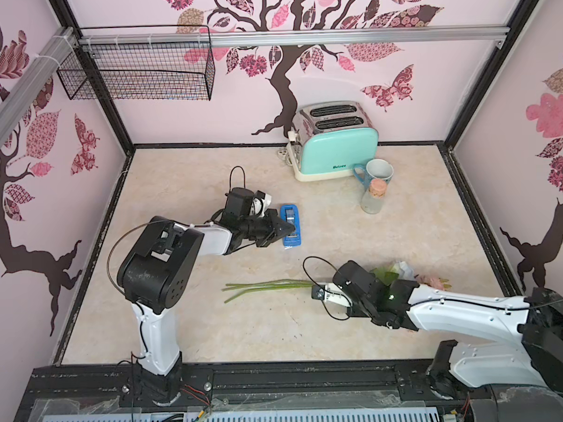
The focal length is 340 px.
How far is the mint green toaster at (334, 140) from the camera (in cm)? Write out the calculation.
Opposite edges: (334, 101), (334, 178)
True size ≈ 24.6 cm
Size in pixels = 178 - 101 = 77 px
Distance = focal length * true size / size in pixels = 340 * 24.6 / 77 = 108.6 cm
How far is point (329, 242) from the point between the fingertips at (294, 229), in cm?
12.2
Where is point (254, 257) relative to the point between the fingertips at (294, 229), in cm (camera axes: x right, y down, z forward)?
-11.2, 8.1, 1.9
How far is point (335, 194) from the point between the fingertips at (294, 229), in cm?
22.9
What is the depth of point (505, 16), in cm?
93.6
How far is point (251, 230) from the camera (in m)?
0.848
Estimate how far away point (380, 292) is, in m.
0.668
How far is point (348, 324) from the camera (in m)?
0.838
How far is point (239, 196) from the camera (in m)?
0.795
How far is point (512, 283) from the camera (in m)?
0.963
